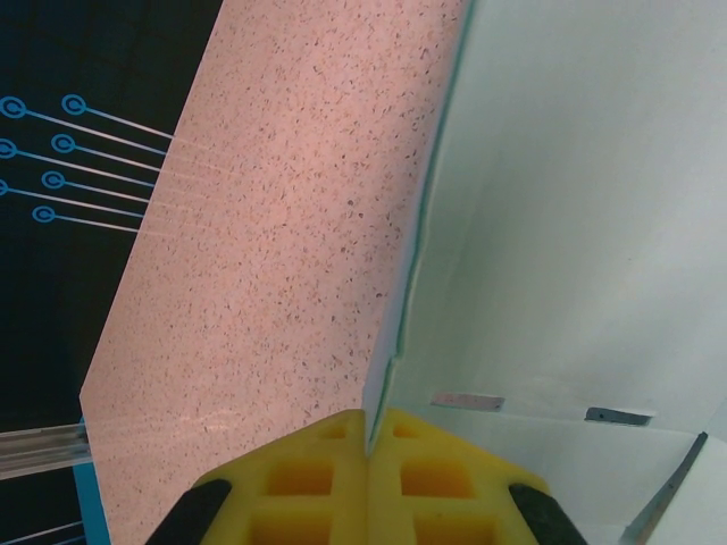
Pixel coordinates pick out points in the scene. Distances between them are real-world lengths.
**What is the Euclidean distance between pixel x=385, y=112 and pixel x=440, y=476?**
Around 8.2 inches

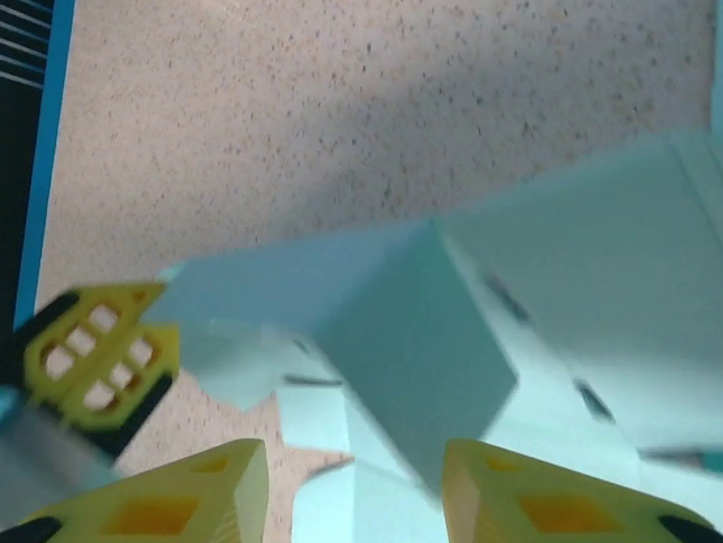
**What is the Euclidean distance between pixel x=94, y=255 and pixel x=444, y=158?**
Around 14.4 inches

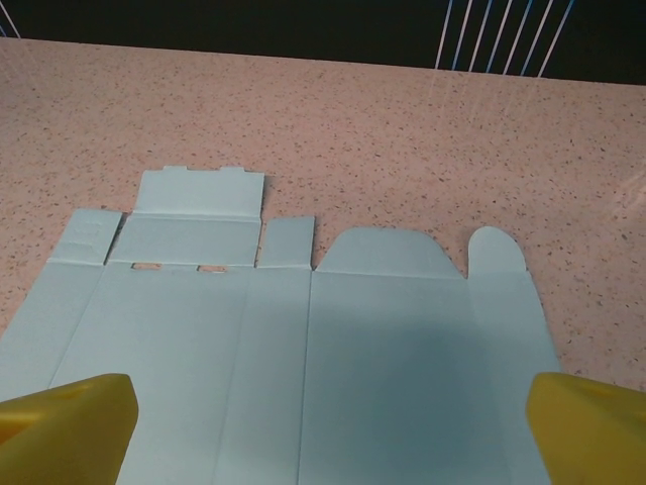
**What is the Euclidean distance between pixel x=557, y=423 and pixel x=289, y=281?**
Around 7.5 inches

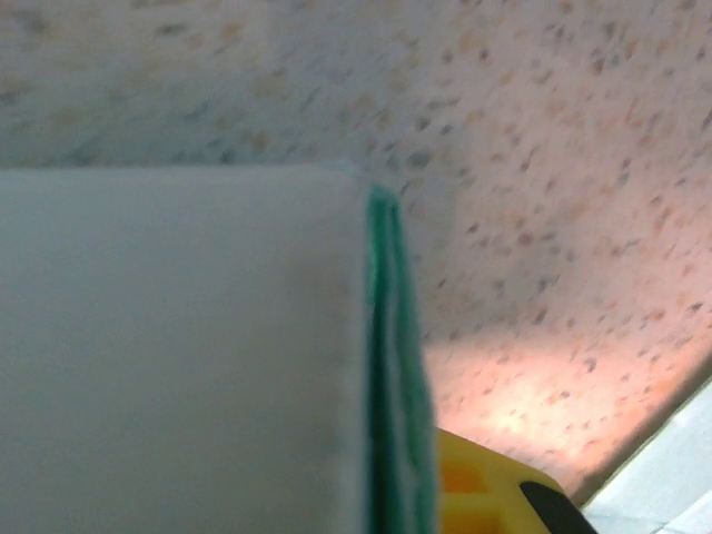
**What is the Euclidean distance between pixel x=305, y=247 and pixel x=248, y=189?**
Around 0.6 inches

